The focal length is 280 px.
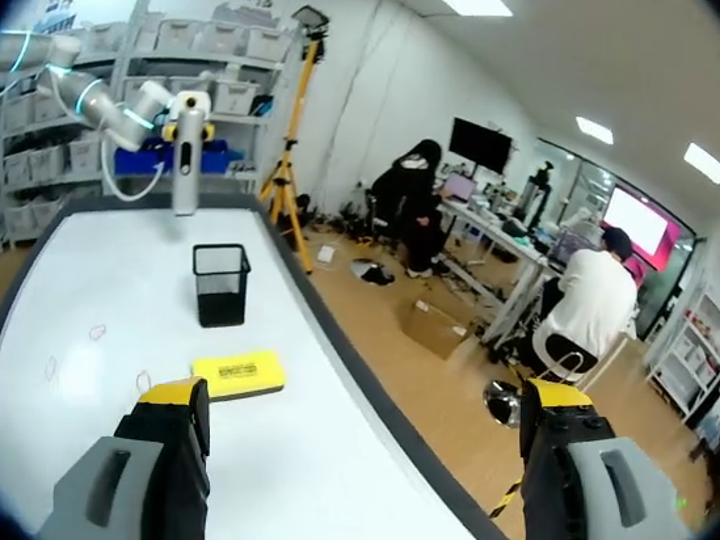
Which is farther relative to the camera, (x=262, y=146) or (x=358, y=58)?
(x=358, y=58)

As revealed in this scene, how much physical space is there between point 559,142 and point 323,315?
238.64 inches

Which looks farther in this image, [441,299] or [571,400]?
[441,299]

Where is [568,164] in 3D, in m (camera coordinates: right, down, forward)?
(4.113, -2.066, 4.020)

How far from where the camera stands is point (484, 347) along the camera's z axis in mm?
1809

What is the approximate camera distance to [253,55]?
4.333 feet

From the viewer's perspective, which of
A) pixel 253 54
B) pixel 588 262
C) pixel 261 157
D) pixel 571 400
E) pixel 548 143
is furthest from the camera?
pixel 548 143

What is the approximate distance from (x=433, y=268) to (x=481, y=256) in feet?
3.807

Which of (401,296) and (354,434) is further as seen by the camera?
(401,296)

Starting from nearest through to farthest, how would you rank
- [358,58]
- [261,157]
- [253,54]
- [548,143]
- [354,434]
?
[354,434]
[253,54]
[261,157]
[358,58]
[548,143]

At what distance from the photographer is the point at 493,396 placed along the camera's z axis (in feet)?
4.532

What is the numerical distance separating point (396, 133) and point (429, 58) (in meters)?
1.087

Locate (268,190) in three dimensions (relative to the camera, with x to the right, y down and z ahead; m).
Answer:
(-0.693, -0.594, 1.943)

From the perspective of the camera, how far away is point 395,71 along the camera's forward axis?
2.435 metres

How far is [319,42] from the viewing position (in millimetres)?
1390

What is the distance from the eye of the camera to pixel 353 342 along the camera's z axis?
1.533 metres

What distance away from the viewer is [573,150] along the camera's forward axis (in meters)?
3.871

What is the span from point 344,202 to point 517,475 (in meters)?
2.943

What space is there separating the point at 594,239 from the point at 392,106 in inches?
99.32

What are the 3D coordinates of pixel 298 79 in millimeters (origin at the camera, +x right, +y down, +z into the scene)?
(-558, -1692, 1994)

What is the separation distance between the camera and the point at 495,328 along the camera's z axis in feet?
5.855

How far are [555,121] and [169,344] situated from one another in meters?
5.839

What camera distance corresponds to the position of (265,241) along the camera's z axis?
609 mm
